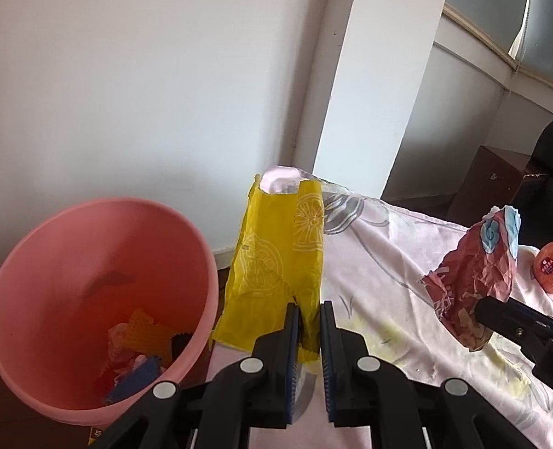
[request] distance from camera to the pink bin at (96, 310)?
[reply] About 12in from the camera.
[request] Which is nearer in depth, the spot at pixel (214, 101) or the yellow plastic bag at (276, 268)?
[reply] The nearer one is the yellow plastic bag at (276, 268).
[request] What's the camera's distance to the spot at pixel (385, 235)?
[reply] 13in, roughly.
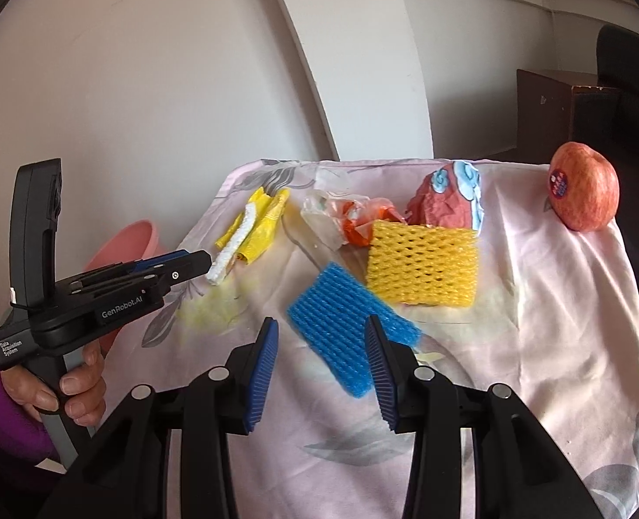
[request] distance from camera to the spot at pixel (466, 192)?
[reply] About 7in from the camera.
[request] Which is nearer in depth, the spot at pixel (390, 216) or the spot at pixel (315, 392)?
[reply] The nearer one is the spot at pixel (315, 392).
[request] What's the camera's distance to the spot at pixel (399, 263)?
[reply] 7in, roughly.
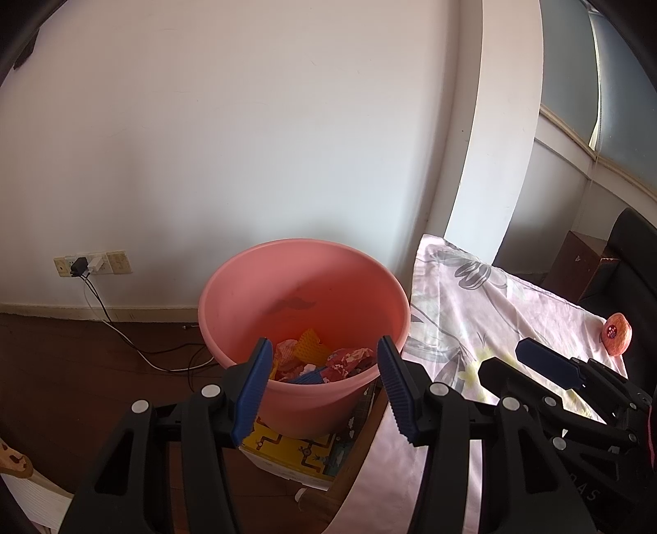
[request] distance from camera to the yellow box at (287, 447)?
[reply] About 13in from the camera.
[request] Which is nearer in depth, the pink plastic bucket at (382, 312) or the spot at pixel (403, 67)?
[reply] The nearer one is the pink plastic bucket at (382, 312).
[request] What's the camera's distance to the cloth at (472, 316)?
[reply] 12in, roughly.
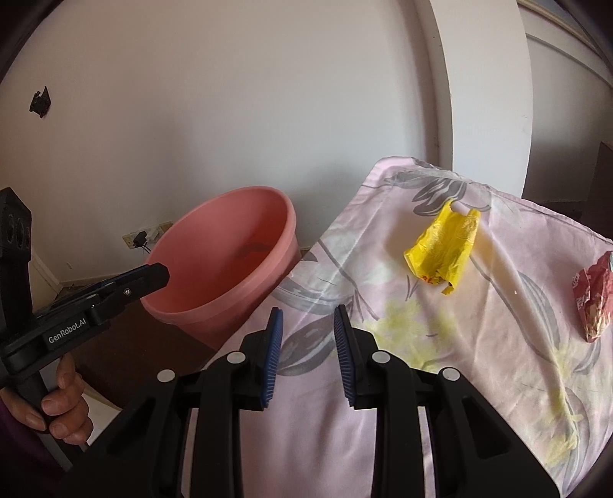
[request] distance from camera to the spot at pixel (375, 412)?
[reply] About 5in from the camera.
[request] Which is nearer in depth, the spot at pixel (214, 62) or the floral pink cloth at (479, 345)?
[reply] The nearer one is the floral pink cloth at (479, 345).
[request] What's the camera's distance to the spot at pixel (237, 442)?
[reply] 2in, roughly.
